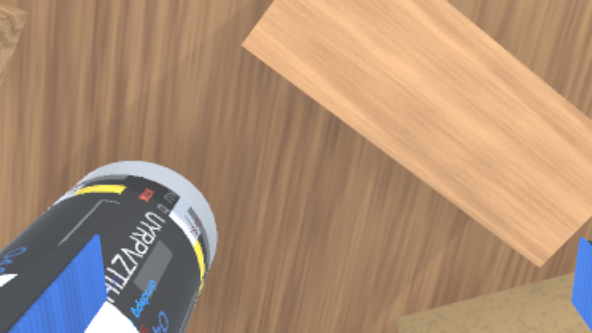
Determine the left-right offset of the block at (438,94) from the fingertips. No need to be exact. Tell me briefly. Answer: Close to 3 centimeters to the right.
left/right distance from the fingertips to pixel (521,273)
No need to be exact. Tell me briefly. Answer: It's 9 centimeters to the right.
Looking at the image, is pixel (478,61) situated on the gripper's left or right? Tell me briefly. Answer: Right, that's it.
